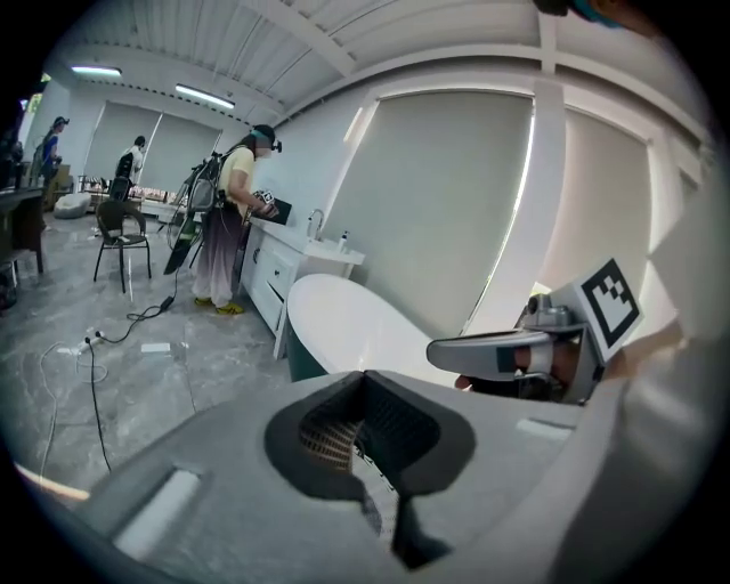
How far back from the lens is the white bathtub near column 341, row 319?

792 millimeters

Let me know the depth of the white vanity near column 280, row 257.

1007 millimeters

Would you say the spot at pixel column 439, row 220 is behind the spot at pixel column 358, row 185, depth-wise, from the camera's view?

no

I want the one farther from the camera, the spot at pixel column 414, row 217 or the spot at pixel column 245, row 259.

the spot at pixel column 245, row 259

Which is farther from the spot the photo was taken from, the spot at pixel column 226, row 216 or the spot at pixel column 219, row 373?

the spot at pixel column 226, row 216

